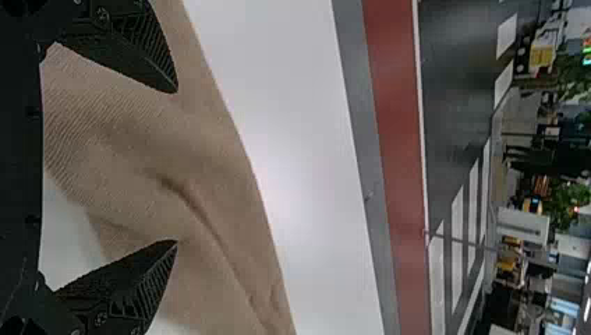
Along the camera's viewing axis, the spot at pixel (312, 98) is forty-three centimetres out.
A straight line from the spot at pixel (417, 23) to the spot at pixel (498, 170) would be five hundred fifty-one centimetres long.
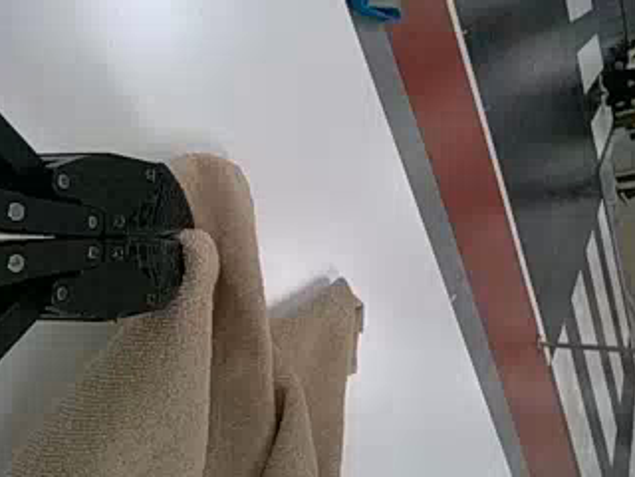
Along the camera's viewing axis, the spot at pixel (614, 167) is six hundred nineteen centimetres out.
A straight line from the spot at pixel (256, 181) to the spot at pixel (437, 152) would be two hundred eleven centimetres long.
